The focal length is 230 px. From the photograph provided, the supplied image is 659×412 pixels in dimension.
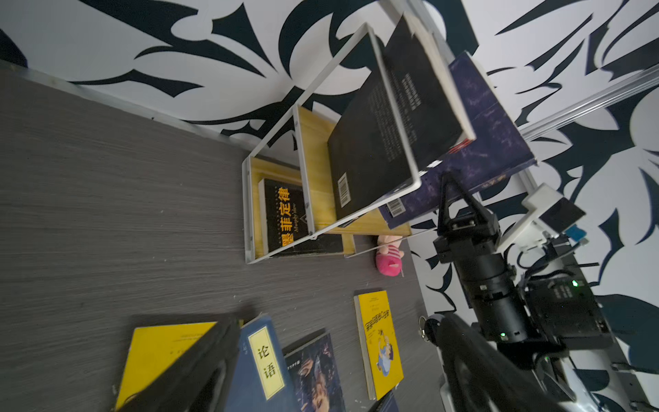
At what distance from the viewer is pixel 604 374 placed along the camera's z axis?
603 mm

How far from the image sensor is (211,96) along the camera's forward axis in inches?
17.21

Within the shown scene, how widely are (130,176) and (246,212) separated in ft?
0.601

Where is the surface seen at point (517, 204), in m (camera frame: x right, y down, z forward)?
(0.606, 0.024, 0.778)

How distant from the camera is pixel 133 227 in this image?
33.5cm

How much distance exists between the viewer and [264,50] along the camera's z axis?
0.382 m

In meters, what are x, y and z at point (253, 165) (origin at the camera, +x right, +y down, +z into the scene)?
(-0.175, -0.062, 0.480)

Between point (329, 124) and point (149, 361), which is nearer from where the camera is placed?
point (149, 361)

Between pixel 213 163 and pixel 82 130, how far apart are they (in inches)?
6.99

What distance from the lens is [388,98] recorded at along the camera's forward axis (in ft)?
0.839

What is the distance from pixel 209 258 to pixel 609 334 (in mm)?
516

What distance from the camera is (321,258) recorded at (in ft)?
1.895

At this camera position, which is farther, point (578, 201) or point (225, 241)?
point (578, 201)

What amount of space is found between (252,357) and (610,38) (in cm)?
91.1

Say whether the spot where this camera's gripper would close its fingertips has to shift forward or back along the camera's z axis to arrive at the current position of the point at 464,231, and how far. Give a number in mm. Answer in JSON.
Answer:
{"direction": "forward", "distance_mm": 202}

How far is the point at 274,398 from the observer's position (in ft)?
1.170

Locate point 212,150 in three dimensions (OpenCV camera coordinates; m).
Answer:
(-0.254, -0.088, 0.466)

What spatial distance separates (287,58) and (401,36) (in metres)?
0.237

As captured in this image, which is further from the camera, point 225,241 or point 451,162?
point 225,241

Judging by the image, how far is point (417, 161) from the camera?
0.223m

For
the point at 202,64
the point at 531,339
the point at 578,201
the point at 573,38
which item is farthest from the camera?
the point at 578,201

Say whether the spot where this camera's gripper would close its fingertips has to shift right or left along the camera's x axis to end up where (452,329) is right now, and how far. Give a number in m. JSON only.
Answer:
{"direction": "right", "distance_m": 0.043}

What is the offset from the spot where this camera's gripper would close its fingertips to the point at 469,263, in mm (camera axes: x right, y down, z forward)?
(168, 28, 198)

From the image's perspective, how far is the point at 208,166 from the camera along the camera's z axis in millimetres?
450

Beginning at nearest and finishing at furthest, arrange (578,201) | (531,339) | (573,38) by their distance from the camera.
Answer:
(531,339) → (573,38) → (578,201)

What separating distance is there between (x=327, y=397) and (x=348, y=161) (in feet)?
1.398

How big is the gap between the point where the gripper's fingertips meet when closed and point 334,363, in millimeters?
477
